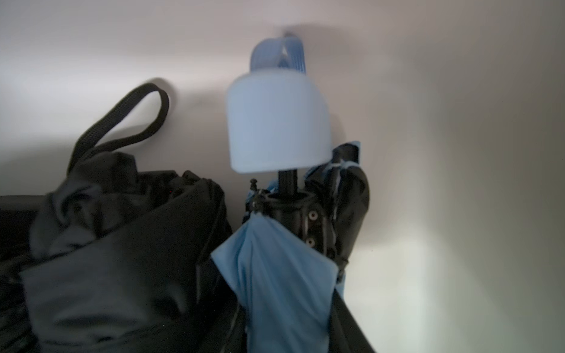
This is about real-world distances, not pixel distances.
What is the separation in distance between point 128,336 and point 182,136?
0.081 meters

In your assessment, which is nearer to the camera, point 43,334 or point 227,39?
point 43,334

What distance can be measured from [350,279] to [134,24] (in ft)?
0.583

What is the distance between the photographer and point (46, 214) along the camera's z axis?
6.3 centimetres

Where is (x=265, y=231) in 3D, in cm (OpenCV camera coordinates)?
(-0.6, 1.8, 7.1)

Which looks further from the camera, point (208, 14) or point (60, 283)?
point (208, 14)

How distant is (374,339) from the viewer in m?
0.135

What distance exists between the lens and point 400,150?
123mm

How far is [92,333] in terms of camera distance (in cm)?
6.3

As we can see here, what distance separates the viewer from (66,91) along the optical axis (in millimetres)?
100

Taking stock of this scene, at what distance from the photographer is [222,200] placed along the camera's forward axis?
3.64 inches

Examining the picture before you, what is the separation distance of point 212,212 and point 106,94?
3.23 inches

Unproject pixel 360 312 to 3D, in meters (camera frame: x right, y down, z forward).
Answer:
(0.051, 0.083, 0.133)

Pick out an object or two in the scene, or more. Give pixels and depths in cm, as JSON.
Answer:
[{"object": "blue umbrella", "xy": [274, 278], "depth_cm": 6.9}]

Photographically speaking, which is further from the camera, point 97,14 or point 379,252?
point 379,252

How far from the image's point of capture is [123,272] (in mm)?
62

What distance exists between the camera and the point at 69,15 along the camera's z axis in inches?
3.77
